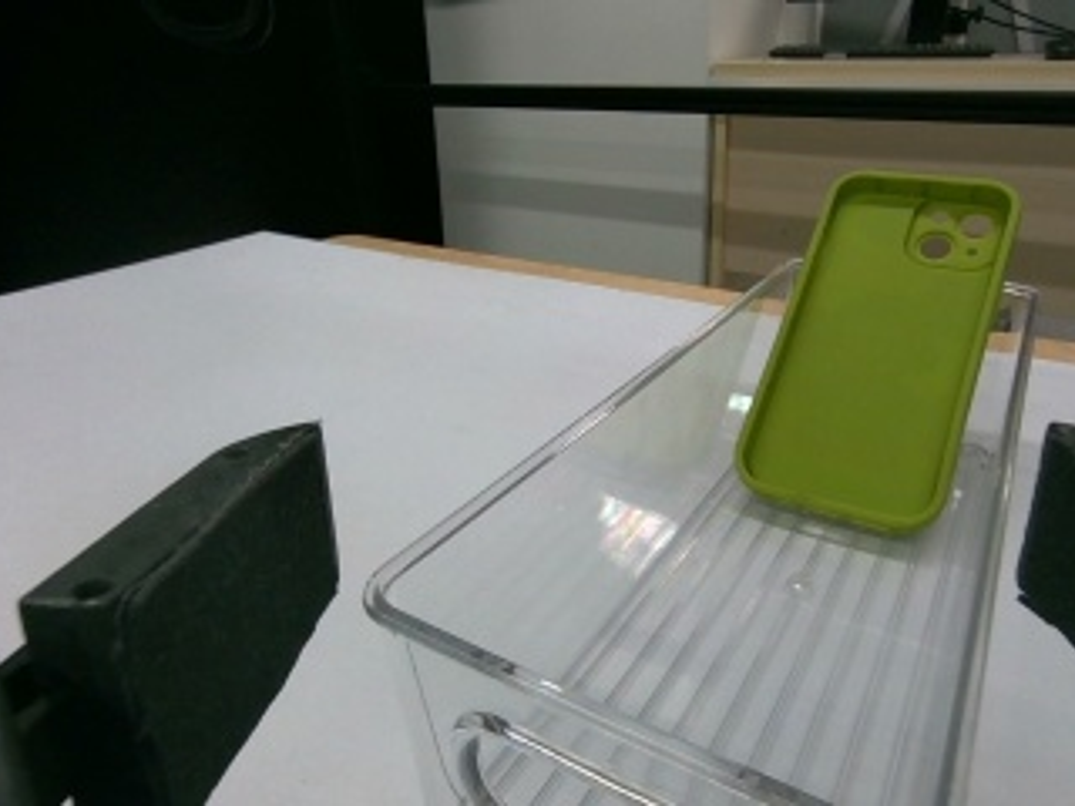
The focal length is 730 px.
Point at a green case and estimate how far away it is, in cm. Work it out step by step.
Location: (851, 438)
Endpoints: (788, 317), (977, 366)
Size in the image = sqrt((977 - 788)^2 + (366 - 317)^2) = 195 px
Physical size: about 7.3 cm
Depth = focal length * physical size / size in the image = 730 * 7.3 / 195 = 27.3 cm
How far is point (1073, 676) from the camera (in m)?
0.199
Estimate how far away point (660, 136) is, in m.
1.530
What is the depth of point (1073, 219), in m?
1.239
